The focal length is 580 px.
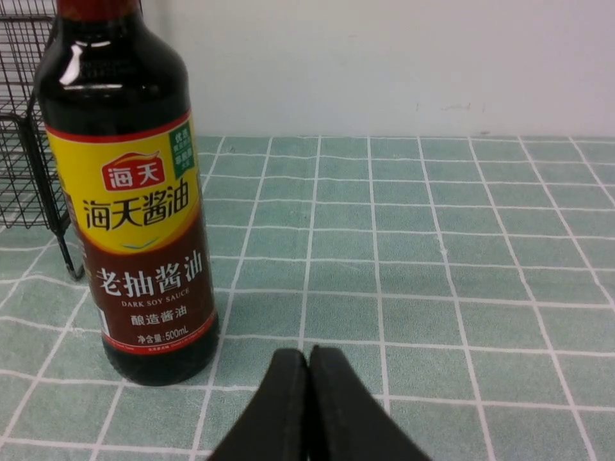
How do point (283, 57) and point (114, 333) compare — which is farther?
point (283, 57)

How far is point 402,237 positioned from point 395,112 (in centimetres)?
17.5

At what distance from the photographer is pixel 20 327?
36.1cm

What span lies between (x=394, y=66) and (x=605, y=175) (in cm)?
20.6

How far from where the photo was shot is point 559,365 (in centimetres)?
33.2

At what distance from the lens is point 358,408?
89 mm

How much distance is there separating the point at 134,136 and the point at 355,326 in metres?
0.19

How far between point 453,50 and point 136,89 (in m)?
0.38

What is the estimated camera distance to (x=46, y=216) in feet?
1.20

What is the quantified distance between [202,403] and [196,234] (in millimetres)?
97

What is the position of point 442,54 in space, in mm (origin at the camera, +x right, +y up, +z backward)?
(121, 158, -530)

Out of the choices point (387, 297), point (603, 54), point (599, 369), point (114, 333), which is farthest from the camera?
point (603, 54)

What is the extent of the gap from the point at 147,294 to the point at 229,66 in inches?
12.94

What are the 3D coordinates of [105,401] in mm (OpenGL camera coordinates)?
(-110, -93, -312)

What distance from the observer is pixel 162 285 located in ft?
0.90

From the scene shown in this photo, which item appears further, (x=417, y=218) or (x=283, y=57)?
(x=283, y=57)

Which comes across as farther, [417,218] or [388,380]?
[417,218]

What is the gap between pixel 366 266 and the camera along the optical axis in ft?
1.35

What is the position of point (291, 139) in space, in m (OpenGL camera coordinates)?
(-0.016, 0.091, -0.583)

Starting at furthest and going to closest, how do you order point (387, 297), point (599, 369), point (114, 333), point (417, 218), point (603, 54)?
point (603, 54) → point (417, 218) → point (387, 297) → point (599, 369) → point (114, 333)

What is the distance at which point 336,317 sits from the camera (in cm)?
36.8

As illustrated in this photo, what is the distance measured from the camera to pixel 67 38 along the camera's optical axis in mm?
216

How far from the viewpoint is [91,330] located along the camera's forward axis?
35.8cm
